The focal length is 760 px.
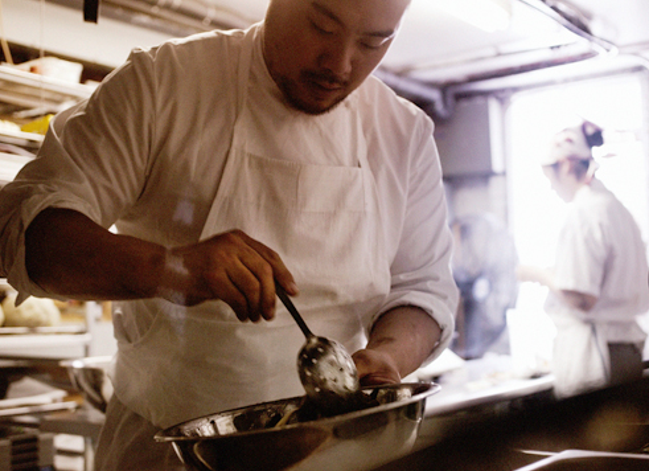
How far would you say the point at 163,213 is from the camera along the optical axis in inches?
46.5

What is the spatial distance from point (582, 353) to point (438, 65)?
2724 mm

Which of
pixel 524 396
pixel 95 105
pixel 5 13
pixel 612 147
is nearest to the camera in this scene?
pixel 95 105

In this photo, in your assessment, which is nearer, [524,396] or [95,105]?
[95,105]

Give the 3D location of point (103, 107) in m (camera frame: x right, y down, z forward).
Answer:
(-0.32, -0.19, 1.11)

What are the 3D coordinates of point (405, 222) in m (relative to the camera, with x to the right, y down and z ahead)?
(0.15, -0.02, 1.43)

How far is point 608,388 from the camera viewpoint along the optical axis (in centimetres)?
161

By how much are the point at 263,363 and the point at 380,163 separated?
0.42 meters

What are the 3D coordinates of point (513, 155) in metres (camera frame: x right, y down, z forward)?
(1.58, -0.67, 6.34)

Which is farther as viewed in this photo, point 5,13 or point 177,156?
point 5,13

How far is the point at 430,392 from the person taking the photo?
812 millimetres

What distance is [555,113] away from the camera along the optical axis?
6197mm

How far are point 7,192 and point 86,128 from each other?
15 cm

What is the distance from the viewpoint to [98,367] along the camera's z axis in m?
2.02

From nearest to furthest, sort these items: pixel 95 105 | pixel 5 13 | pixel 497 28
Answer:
pixel 95 105, pixel 5 13, pixel 497 28

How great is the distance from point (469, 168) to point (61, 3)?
3.65 meters

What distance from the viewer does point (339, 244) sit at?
1250 mm

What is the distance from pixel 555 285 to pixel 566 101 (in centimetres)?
291

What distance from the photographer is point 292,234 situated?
1.23m

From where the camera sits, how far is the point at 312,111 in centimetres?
125

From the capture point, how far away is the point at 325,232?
1.25 m

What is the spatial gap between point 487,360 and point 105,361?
10.7ft

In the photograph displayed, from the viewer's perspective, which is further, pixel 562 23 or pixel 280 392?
pixel 562 23
